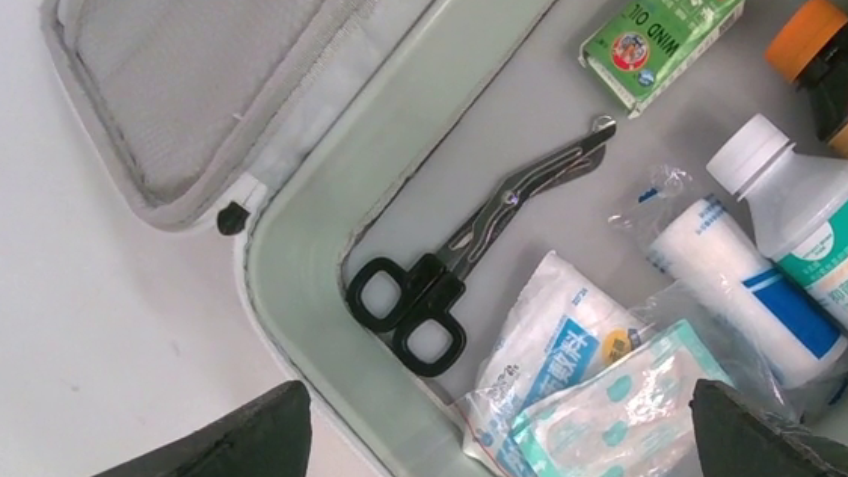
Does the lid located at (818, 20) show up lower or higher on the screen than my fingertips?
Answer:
Higher
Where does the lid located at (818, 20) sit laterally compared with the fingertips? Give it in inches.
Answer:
Right 4.5 in
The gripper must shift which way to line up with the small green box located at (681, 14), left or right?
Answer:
Right
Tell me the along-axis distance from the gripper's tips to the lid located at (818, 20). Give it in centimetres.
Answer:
15.0 cm
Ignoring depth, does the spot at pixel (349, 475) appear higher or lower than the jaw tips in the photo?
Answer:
Lower
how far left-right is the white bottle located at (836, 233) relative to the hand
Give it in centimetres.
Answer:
Right 11.7 cm
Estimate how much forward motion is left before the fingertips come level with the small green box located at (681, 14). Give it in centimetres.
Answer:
17.3 cm
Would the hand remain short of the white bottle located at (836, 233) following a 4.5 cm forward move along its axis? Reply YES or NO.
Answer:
YES
